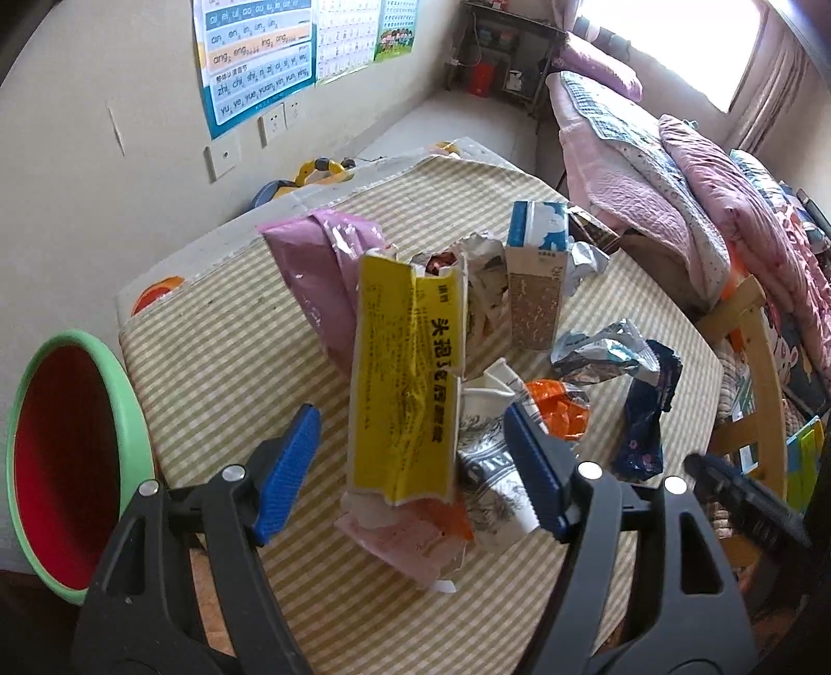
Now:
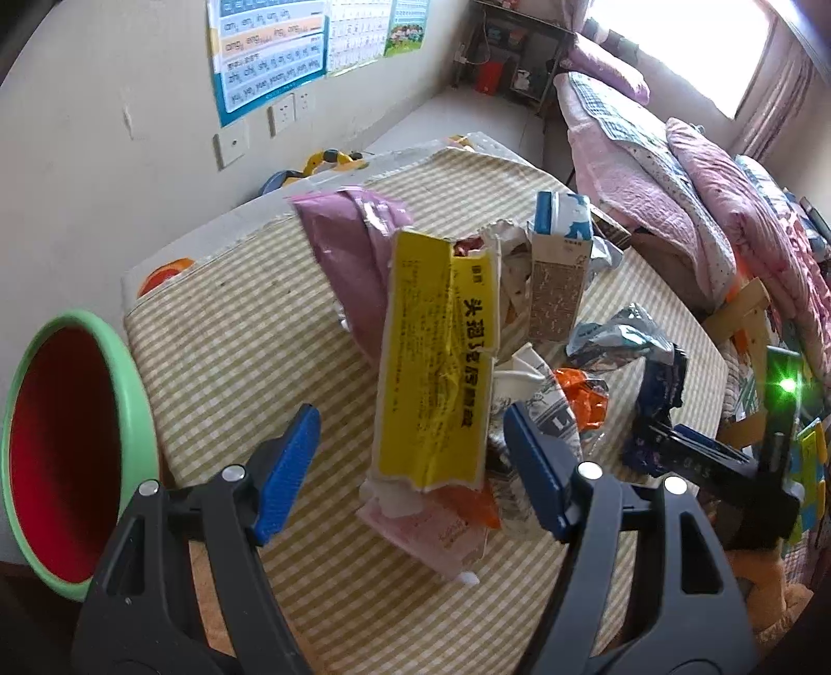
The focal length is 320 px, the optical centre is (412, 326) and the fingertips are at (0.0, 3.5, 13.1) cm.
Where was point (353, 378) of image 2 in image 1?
[335, 393]
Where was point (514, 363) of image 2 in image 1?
[486, 379]
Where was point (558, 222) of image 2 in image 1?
[532, 233]
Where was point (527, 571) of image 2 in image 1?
[511, 578]
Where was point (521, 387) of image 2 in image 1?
[490, 404]
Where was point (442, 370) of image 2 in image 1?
[408, 390]
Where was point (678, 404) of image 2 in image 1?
[669, 409]
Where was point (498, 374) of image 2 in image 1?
[467, 391]
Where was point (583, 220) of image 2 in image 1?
[558, 231]
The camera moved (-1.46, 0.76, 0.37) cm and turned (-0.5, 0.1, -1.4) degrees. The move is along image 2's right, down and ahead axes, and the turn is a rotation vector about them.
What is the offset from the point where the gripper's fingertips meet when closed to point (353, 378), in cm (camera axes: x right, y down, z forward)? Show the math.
Match in image 1: (335, 393)
Lens distortion: small
Corrected for the turn = (335, 393) rotated by (0.5, -0.1, 1.4) degrees = (333, 388)
Parallax in x = 333 - 353 = -20 px
Pixels from centre = 333 - 412 = -79 px
Depth = (focal length × move right - pixels from centre × move ahead) / parallax = (320 × (-1.46) - (-79) × 0.37) / (-20) = (-467.2 - (-29.23)) / (-20) = -437.97 / (-20) = 21.9 cm
Right of the camera ≈ -4.2 cm
Down from the camera ≈ 3.7 cm
From the fingertips = (right, down, depth) - fingertips = (-4.2, 3.7, 21.9) - (0.0, 3.5, 13.1) = (-4.2, 0.2, 8.8) cm
Between the fingers? no
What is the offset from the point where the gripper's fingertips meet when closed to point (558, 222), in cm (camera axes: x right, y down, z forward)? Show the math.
Match in image 1: (532, 233)
Lens distortion: too large to triangulate
Depth by eye ≈ 16.6 cm
Right of the camera ≈ 8.5 cm
Down from the camera ≈ -6.0 cm
From the fingertips = (right, down, depth) - fingertips = (8.5, -6.0, 16.6) - (0.0, 3.5, 13.1) = (8.5, -9.5, 3.5) cm
Between the fingers? no
